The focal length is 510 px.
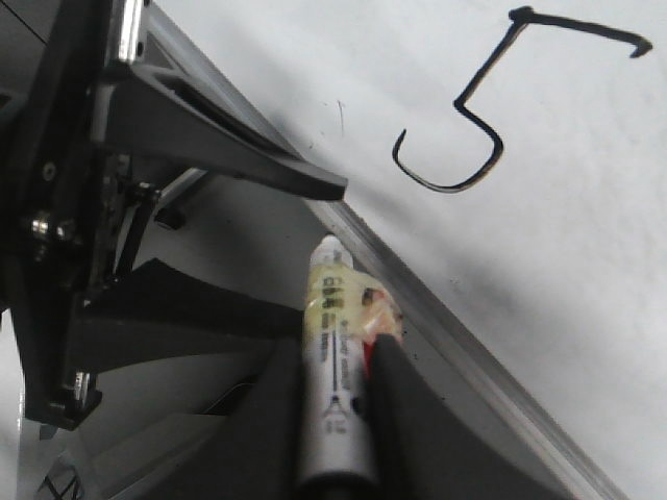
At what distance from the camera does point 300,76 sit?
0.886 feet

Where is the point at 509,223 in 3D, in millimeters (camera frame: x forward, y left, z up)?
(212, -71, 6)

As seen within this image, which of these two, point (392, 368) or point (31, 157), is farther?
point (31, 157)

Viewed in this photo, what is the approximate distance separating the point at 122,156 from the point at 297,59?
0.405 ft

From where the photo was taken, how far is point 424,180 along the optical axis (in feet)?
0.769

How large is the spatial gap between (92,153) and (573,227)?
17.3cm

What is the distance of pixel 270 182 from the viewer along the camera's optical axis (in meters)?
0.160

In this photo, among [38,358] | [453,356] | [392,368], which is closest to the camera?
[392,368]

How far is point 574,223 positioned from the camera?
0.194 meters

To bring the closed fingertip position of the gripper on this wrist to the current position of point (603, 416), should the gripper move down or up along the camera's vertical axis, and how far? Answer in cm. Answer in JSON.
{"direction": "down", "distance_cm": 4.0}

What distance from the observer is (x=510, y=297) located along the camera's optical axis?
222mm

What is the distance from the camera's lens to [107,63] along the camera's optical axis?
5.81 inches

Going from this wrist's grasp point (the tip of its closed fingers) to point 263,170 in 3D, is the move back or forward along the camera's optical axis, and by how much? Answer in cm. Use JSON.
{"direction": "forward", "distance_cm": 4.1}

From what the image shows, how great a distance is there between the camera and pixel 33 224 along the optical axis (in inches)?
5.98

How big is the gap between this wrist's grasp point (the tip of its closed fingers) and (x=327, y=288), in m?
0.022

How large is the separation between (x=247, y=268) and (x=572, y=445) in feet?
3.618

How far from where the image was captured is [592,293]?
0.198m

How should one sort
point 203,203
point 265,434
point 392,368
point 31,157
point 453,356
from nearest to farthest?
point 265,434 < point 392,368 < point 31,157 < point 453,356 < point 203,203

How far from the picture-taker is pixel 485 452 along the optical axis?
0.071m

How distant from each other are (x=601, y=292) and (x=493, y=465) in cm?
15.1

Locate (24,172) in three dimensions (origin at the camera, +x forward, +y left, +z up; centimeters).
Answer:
(14.4, 8.8, 1.9)

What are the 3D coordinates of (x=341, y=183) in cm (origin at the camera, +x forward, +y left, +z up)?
(17.5, -0.1, 1.9)

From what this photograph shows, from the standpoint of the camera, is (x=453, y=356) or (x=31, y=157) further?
(x=453, y=356)

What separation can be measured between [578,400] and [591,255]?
6.4cm

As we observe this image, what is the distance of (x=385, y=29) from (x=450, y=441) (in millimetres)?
195

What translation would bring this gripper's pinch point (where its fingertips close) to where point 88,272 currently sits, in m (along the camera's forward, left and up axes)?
(0.050, 0.082, 0.021)

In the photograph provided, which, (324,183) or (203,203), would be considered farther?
(203,203)
